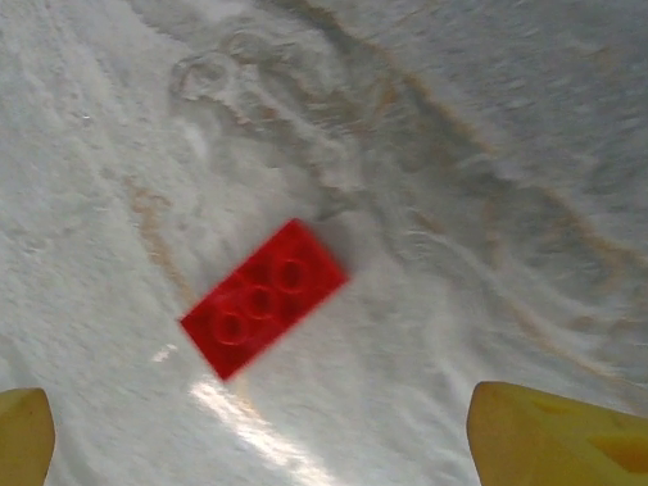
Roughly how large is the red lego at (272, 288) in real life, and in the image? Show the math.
Physical span ≈ 6.5 cm
Edge pixels: (200, 349), (325, 245)
Apparent span = √((325 − 200)² + (349 − 245)²) = 163 px
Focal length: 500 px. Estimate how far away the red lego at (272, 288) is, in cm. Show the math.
Distance = focal length × physical span ÷ apparent span = 500 × 6.5 ÷ 163 = 19.9 cm
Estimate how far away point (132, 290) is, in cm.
23.5
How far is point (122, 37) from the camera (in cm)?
24.5
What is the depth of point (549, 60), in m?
0.186
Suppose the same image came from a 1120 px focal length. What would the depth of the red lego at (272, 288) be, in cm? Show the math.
Distance = focal length × physical span ÷ apparent span = 1120 × 6.5 ÷ 163 = 44.7 cm
